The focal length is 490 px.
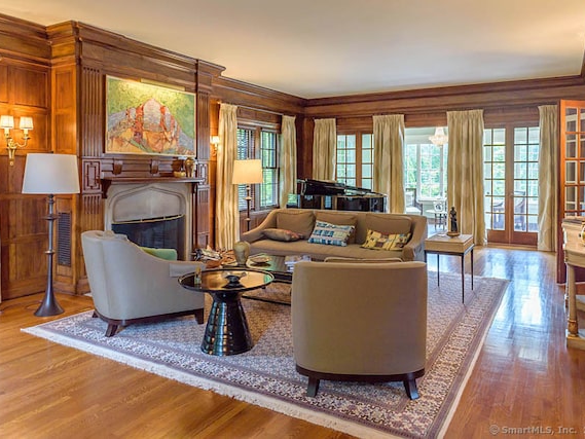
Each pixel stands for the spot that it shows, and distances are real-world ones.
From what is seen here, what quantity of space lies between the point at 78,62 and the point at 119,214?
5.78ft

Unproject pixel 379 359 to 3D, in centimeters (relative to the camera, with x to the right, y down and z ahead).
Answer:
(51, 81, 285)

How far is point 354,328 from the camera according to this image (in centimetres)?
281

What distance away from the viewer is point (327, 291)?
9.13 ft

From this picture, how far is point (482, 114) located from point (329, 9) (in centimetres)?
519

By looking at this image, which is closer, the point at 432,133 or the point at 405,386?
the point at 405,386

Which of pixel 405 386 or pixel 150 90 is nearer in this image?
pixel 405 386

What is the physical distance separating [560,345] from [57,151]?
210 inches

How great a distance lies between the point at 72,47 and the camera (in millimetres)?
5263

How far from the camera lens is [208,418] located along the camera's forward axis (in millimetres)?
2721

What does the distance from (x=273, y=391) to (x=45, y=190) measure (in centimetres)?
288

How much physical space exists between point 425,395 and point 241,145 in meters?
6.57

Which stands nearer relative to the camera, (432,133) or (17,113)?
(17,113)

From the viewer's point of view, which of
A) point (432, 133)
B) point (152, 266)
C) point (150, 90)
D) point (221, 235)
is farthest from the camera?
point (432, 133)

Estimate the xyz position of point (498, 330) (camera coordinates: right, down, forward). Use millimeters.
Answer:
(1780, 961, 4275)

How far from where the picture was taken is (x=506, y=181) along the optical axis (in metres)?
9.11

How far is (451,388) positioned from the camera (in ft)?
10.2

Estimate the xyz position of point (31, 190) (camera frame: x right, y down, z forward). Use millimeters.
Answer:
(-2380, -262, 4423)

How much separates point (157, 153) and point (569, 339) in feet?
16.2

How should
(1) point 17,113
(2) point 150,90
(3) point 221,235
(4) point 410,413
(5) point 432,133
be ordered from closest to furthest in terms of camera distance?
(4) point 410,413 → (1) point 17,113 → (2) point 150,90 → (3) point 221,235 → (5) point 432,133

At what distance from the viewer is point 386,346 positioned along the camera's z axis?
2.83 meters

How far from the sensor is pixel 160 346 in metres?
3.77

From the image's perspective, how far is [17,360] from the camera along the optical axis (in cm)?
354
